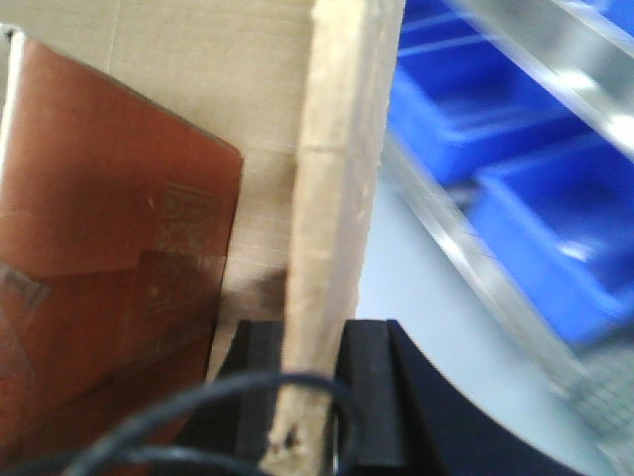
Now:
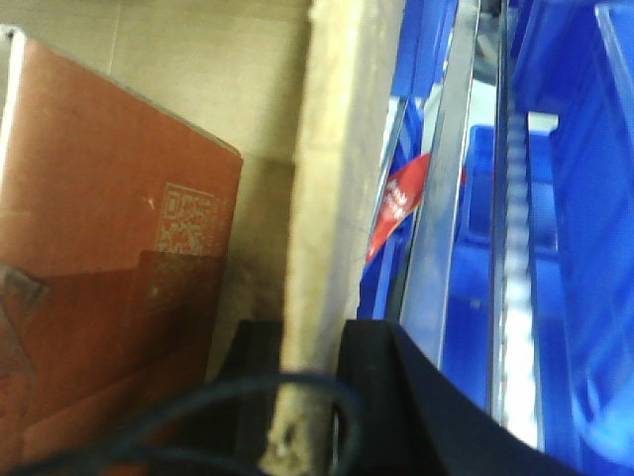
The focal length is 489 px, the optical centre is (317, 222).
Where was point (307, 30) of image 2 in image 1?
[308, 29]
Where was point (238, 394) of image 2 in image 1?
on the gripper
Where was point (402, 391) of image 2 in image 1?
on the gripper
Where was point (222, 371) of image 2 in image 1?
on the gripper
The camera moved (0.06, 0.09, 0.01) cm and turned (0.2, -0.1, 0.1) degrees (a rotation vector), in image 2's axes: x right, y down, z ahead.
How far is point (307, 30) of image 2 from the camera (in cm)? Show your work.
Match in image 1: (308, 29)
Lens distortion: small
Without the rotation = (308, 29) rotated by (-0.2, 0.1, -0.1) degrees = (309, 31)
Shift in x = 309 - 307 = 2 px, too small to triangulate
Depth by eye ~ 28.3 cm
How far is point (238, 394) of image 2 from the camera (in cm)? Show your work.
Match in image 1: it moves with the camera, so can't triangulate
Depth by eye ~ 8.3 cm
